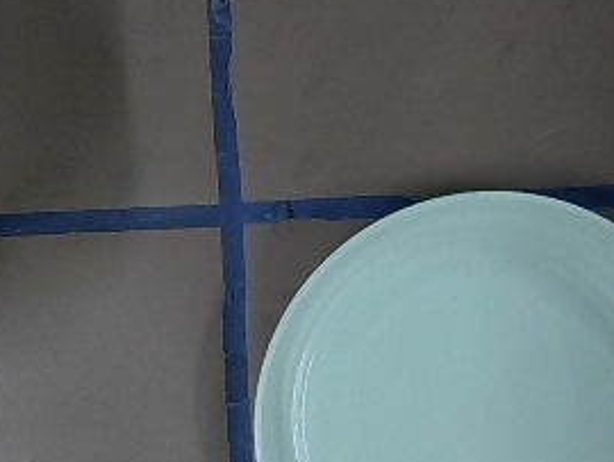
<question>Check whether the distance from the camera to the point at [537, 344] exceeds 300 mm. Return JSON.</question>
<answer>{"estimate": true}</answer>
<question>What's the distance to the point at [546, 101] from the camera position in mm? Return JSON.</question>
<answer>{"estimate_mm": 466}</answer>
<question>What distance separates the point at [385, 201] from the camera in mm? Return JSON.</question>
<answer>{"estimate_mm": 465}</answer>
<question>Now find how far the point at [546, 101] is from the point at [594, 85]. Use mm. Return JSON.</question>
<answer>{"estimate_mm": 22}</answer>
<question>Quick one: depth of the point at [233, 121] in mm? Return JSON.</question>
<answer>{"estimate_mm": 460}</answer>
